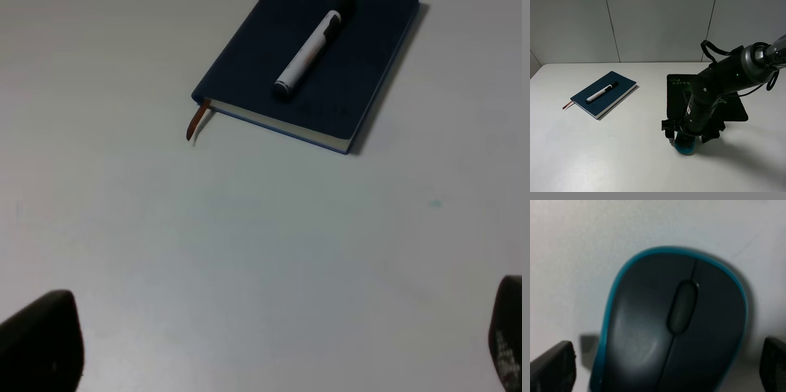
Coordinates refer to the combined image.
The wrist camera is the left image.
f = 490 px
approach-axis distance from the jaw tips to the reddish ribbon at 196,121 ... 32.3 centimeters
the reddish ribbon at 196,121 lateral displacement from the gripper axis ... 6.1 centimeters to the left
